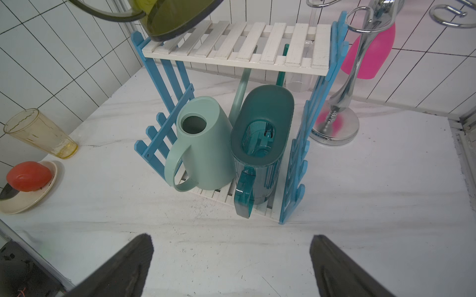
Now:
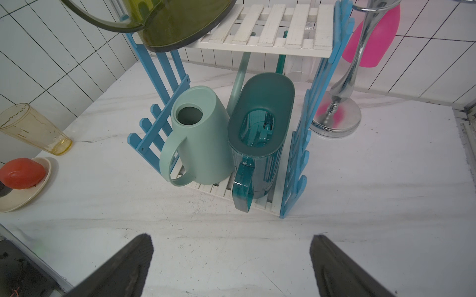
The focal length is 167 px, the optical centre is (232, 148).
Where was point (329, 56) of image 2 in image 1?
[325, 74]
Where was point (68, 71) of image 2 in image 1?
[75, 77]
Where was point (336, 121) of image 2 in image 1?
[335, 130]
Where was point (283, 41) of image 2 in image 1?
[283, 59]
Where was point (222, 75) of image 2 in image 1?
[224, 82]
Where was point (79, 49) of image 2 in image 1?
[87, 56]
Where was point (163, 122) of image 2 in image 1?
[167, 129]
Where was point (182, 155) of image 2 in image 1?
[186, 161]
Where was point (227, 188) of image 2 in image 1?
[229, 193]
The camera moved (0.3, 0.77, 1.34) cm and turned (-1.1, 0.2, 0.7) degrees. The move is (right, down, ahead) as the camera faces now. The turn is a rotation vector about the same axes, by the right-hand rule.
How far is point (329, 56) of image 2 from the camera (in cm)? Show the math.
In image 1: (325, 74)
Lens distortion: small, but non-square pixels can throw off triangulation
Estimated depth ≈ 18.6 cm
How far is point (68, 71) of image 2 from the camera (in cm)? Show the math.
In image 1: (75, 77)
Lens distortion: small, but non-square pixels can throw off triangulation
Estimated depth ≈ 58.4 cm
